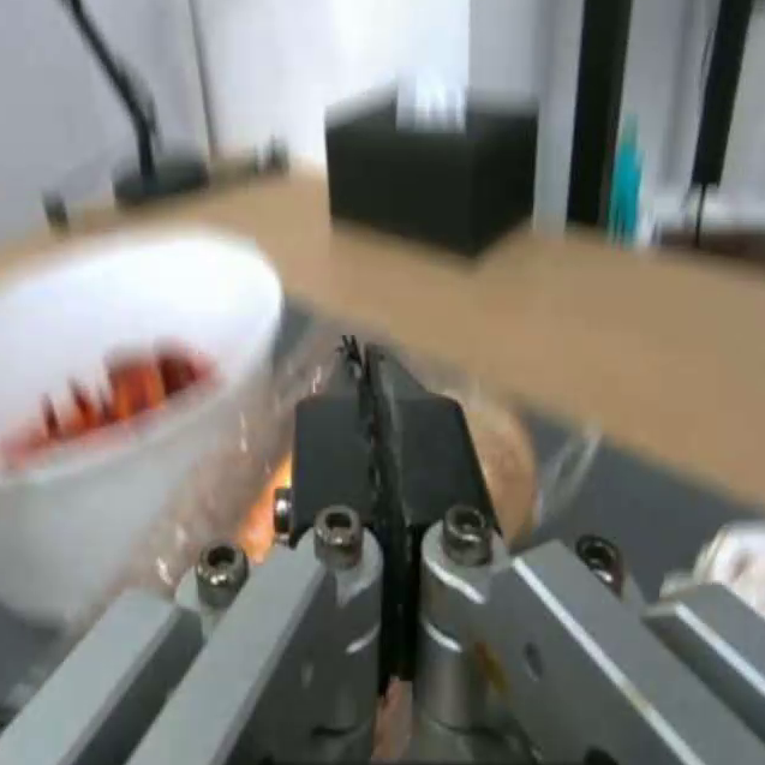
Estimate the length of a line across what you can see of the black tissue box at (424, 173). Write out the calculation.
Real span ≈ 22.8 cm
Endpoints: (326, 165), (533, 182)
Span in the image = sqrt((533 - 326)^2 + (182 - 165)^2) = 208 px
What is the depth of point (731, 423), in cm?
37.2
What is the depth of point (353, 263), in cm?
62.2
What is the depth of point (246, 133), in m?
1.01
